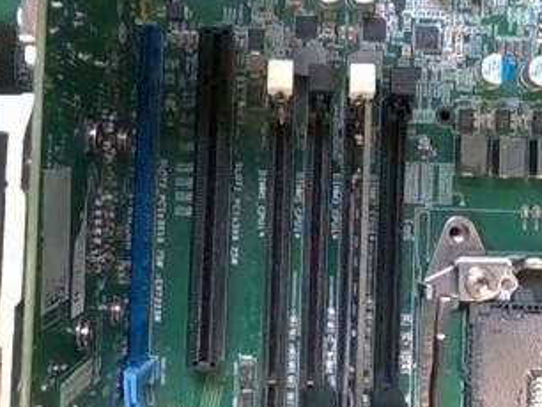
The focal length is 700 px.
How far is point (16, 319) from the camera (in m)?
0.120
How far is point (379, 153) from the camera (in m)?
0.190
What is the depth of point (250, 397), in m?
0.189
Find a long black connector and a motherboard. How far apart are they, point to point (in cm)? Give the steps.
Long black connector: at (216, 39), depth ≈ 18.9 cm
Motherboard: at (216, 158), depth ≈ 19.0 cm
Offset across the image ≈ 3.2 cm
Depth offset = 19.0 - 18.9 = 0.1 cm
Total distance = √(offset across the image² + depth offset²) = √(3.2² + 0.1²) = 3.2 cm
